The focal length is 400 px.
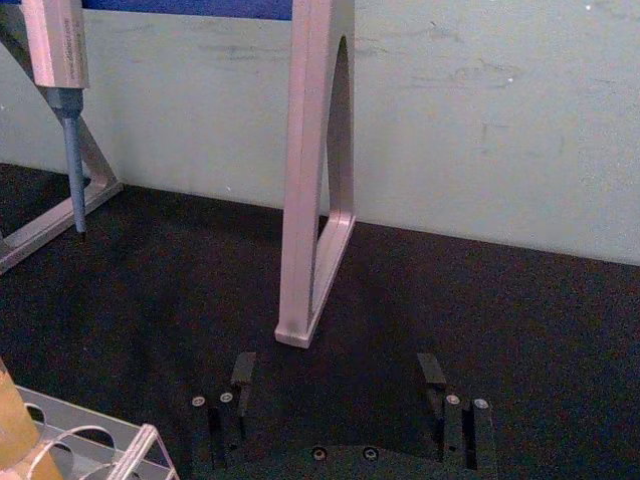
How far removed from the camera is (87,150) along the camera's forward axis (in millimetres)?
417

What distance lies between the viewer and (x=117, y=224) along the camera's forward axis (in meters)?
0.408

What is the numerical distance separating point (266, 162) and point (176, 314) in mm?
187

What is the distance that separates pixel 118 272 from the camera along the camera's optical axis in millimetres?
349

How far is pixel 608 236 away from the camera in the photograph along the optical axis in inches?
14.16

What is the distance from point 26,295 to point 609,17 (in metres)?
0.493

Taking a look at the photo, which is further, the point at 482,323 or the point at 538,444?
the point at 482,323

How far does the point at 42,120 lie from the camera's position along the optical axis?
467mm

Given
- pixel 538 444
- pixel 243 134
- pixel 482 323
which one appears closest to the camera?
pixel 538 444

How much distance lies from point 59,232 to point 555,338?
453 mm

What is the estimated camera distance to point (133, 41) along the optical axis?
38.1 cm

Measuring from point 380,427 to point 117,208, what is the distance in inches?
14.08

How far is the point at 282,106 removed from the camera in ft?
1.247

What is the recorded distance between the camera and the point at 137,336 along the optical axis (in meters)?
0.292

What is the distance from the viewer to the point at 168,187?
471 mm

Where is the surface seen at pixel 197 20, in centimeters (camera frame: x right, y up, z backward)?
(-11.1, 19.9, -35.5)

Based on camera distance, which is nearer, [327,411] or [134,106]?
[327,411]

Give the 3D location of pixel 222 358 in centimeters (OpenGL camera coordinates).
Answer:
(-6.8, -8.4, -27.7)

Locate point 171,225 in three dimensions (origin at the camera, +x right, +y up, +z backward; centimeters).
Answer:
(-15.4, 1.5, -40.8)

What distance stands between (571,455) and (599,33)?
0.284 m

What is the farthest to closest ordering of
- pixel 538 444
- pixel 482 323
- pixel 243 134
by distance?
pixel 243 134 > pixel 482 323 > pixel 538 444

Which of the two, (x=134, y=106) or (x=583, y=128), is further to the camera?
(x=134, y=106)

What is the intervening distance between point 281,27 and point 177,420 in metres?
0.317
